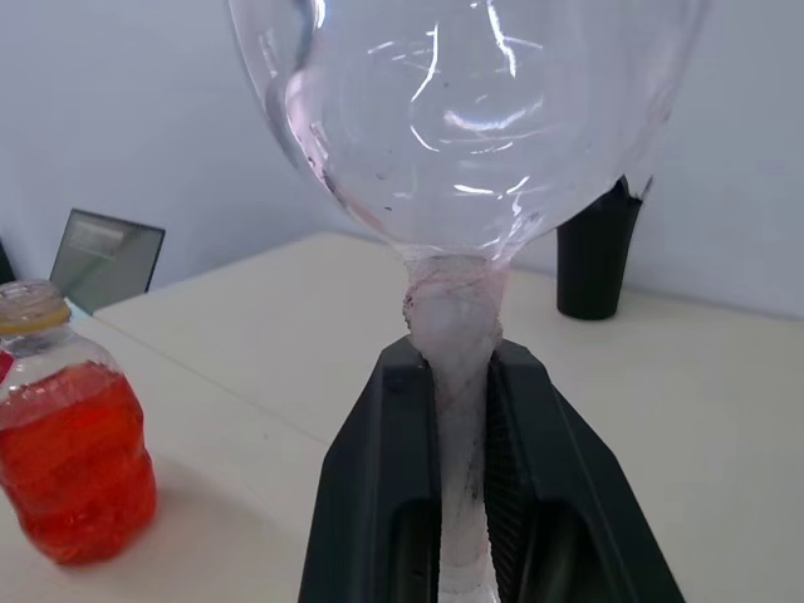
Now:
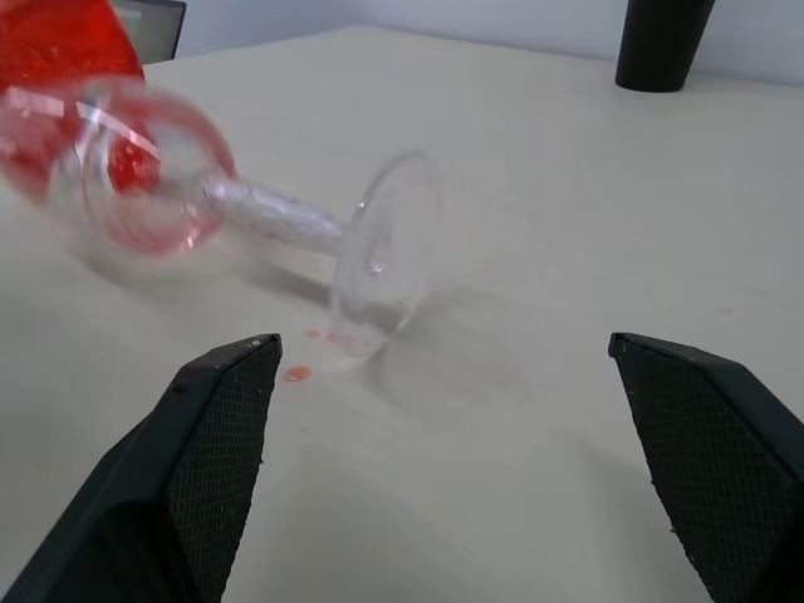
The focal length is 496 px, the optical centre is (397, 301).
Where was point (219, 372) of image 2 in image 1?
on the gripper
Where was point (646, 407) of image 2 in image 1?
on the gripper
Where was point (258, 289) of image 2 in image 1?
out of view
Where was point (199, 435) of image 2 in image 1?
on the gripper
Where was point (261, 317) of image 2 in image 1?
out of view
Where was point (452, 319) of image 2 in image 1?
out of view
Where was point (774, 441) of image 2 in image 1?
on the gripper
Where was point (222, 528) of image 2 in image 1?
on the gripper
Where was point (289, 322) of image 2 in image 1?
out of view
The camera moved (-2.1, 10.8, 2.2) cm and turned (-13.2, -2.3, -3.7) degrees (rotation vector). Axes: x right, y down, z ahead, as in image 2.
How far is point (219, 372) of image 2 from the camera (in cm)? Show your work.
Match in image 1: it moves with the camera, so can't triangulate
Depth ≈ 7.5 cm
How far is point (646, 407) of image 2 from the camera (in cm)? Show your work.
Match in image 1: it moves with the camera, so can't triangulate
Depth ≈ 9.1 cm
